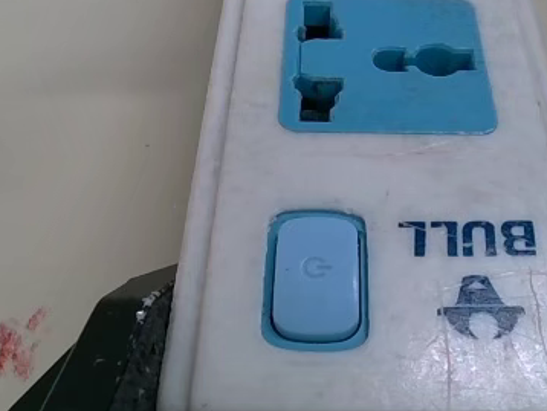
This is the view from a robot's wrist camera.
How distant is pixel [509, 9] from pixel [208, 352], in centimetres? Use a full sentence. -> The Euclidean distance from pixel [208, 352] to pixel [509, 9] measures 7.8 cm.
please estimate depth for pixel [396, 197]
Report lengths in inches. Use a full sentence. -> Pixel [396, 197] lies at roughly 3.2 in from the camera.
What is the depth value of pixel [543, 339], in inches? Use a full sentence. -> The distance between the lens and pixel [543, 339] is 2.7 in.
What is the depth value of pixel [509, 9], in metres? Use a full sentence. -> Along the camera's viewing axis, pixel [509, 9] is 0.103 m out.
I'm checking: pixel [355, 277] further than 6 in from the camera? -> no
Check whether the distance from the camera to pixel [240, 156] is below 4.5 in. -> yes
